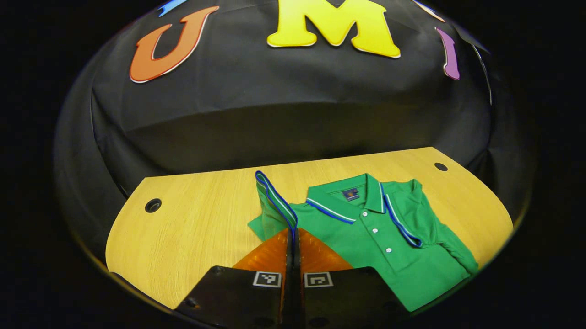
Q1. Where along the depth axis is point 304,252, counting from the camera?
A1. 9.6 centimetres

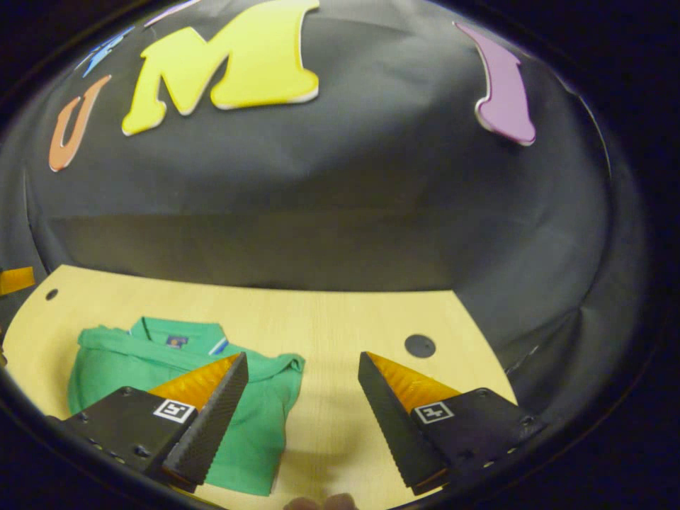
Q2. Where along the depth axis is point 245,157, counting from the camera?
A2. 25.9 centimetres

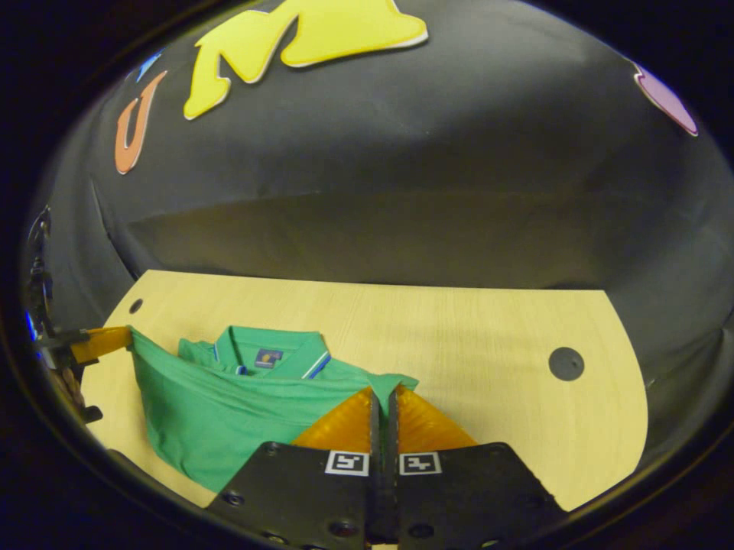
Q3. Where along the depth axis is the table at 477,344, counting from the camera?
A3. 26.0 centimetres

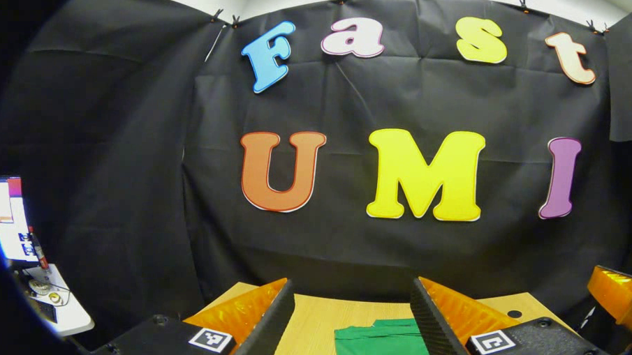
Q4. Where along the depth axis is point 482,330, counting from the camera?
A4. 5.5 centimetres

